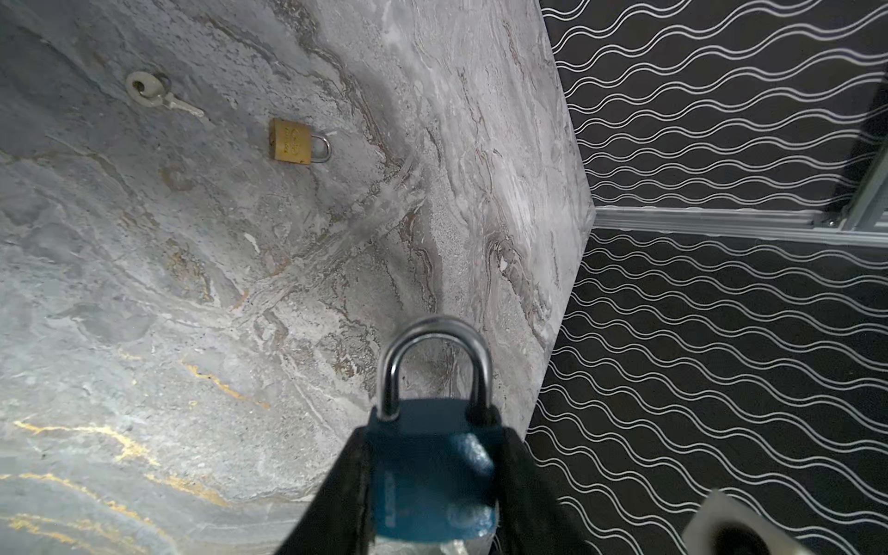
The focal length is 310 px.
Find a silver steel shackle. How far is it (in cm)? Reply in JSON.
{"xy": [448, 328], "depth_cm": 8.3}
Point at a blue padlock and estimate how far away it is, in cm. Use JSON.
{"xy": [436, 440], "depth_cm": 7.8}
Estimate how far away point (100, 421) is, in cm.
16.5
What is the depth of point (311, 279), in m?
0.241
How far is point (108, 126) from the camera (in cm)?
15.4
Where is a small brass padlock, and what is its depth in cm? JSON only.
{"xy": [291, 135], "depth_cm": 20.7}
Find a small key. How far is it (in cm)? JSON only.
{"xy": [146, 89], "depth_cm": 16.1}
